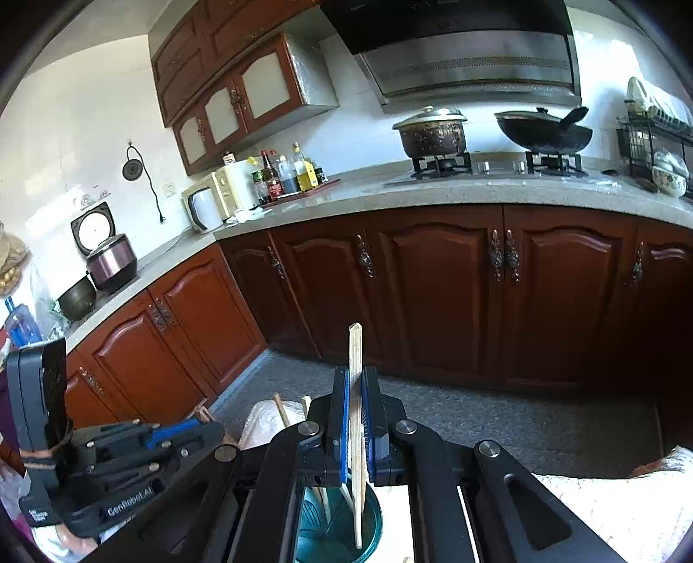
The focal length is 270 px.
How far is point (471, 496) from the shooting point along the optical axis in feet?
0.196

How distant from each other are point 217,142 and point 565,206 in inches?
62.35

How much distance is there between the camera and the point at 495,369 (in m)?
0.841

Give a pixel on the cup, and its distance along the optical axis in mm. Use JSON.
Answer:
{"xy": [372, 532], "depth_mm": 186}

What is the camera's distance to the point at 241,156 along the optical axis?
1.480m

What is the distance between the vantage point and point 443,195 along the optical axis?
0.590m

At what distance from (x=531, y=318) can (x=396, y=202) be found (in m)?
0.519

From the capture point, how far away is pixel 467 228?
62.2 centimetres

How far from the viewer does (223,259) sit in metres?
1.208

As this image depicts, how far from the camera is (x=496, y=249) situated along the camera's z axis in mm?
612

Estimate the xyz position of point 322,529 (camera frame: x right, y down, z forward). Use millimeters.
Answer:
(-30, 250, 225)

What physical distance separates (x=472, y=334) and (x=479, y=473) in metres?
0.835

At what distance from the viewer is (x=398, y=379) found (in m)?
1.167

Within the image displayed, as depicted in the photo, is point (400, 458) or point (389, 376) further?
point (389, 376)

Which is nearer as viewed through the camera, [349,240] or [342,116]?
[349,240]

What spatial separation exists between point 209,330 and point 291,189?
78.9cm

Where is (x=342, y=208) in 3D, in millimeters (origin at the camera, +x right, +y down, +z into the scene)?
(-18, -292, 749)
